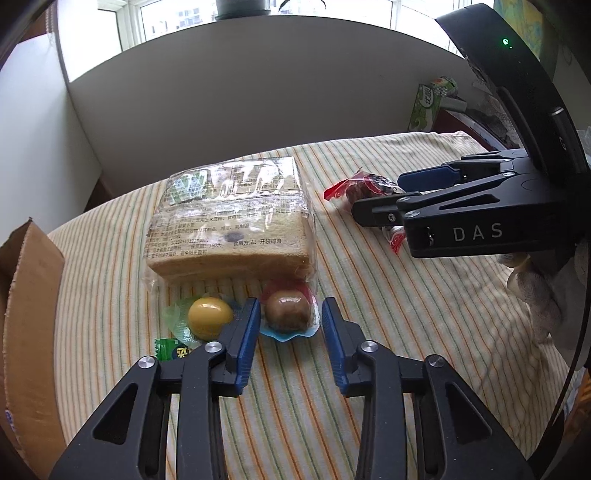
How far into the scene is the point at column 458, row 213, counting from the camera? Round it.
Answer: Looks like 0.07 metres.
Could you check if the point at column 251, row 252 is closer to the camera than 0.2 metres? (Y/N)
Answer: Y
